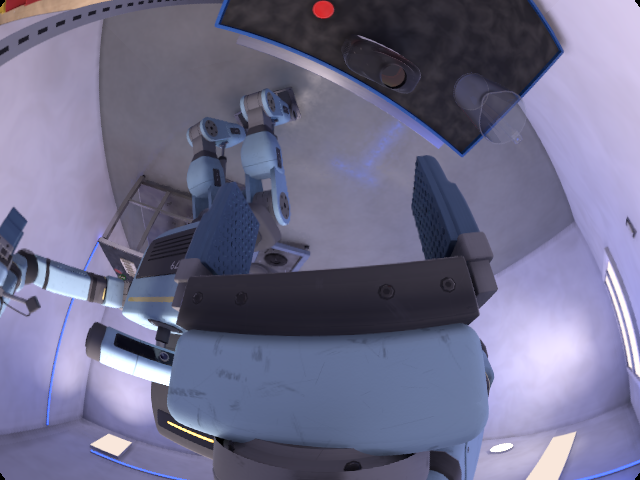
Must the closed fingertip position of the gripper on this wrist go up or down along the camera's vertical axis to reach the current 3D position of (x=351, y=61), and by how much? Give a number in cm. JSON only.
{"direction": "up", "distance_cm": 22.8}

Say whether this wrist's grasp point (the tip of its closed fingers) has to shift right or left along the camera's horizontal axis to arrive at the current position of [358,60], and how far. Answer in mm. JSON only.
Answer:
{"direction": "right", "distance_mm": 49}

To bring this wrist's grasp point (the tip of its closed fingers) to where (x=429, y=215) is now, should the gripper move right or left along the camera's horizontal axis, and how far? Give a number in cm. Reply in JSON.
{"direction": "right", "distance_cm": 4.4}

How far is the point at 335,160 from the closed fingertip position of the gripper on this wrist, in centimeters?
167.0

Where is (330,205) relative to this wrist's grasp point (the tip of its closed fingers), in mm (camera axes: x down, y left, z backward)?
(-278, -88, -1953)

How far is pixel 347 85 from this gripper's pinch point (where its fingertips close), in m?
0.470

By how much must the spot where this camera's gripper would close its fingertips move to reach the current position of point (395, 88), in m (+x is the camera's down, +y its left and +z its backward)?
(-0.174, -0.096, -0.132)

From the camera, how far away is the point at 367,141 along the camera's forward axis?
5.088 feet

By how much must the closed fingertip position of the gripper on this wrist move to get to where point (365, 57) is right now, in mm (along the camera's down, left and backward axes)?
(-223, -58, -126)

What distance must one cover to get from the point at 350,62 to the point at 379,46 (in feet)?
0.165

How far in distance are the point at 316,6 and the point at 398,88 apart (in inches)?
9.34

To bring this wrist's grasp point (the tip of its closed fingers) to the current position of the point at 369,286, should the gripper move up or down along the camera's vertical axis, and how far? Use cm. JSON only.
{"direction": "down", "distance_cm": 3.9}

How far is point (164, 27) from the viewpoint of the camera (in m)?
0.806

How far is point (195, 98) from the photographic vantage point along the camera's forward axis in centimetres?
125.6

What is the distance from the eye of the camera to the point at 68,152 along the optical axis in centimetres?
97.2

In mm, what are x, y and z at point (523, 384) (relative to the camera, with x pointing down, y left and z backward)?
(1992, -2805, -1990)

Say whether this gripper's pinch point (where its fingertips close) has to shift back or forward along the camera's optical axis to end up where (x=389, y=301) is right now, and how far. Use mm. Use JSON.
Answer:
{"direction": "back", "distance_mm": 69}

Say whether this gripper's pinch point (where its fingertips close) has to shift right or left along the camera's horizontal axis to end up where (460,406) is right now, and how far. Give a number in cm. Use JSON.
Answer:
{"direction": "right", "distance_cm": 2.8}

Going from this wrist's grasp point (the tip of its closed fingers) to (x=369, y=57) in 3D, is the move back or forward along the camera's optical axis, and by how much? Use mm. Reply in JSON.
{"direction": "forward", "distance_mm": 123}

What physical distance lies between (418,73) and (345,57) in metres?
0.112
